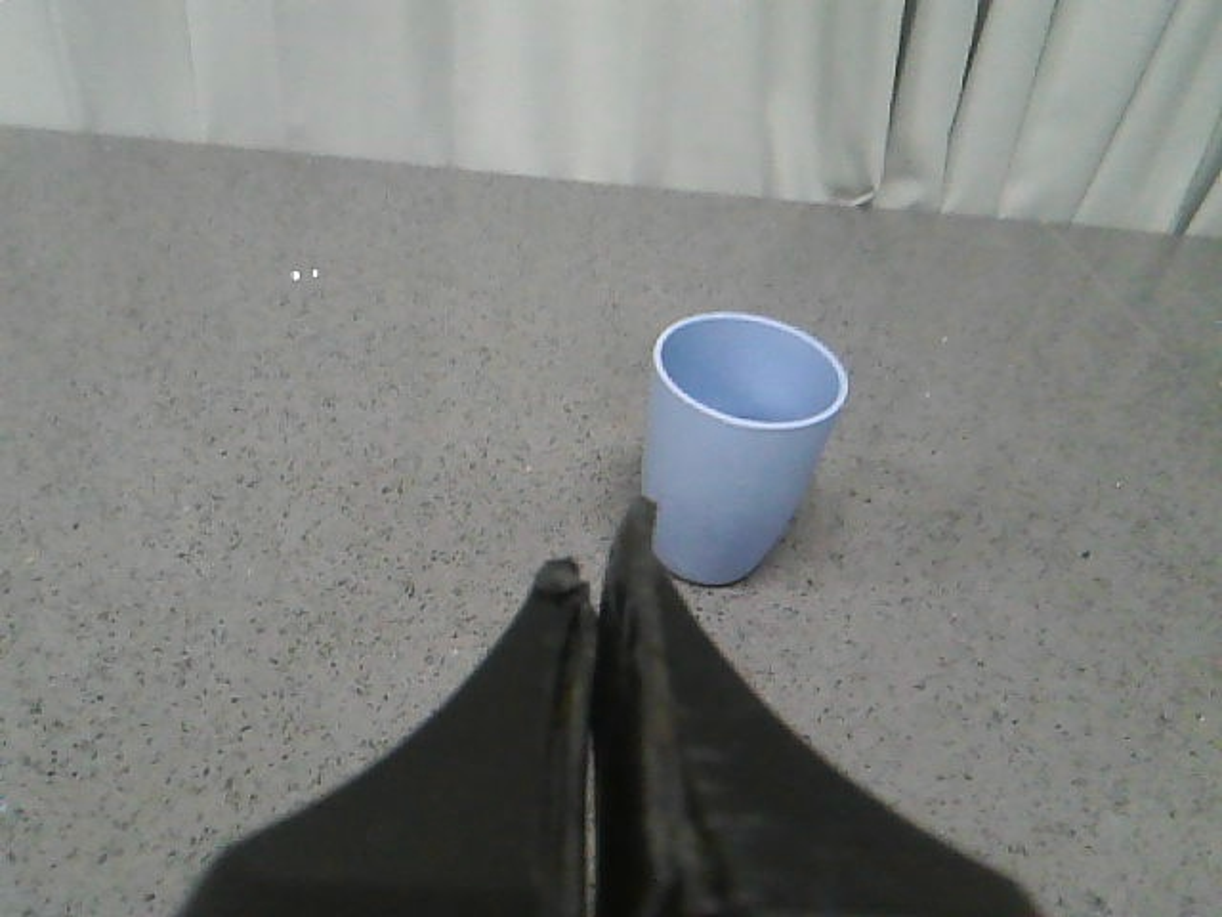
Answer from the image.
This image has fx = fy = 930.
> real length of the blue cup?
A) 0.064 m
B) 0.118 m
B) 0.118 m
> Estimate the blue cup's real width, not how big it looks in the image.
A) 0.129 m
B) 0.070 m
B) 0.070 m
